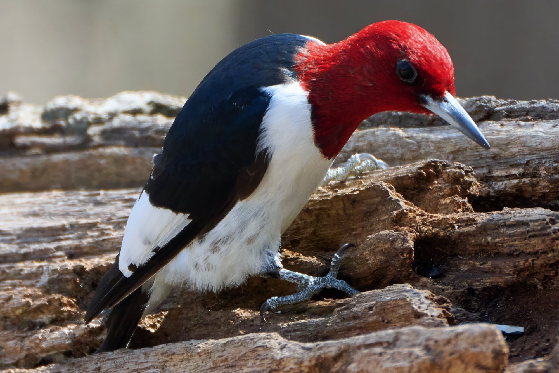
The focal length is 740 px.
the red-headed woodpecker depth value ... 0.277 meters
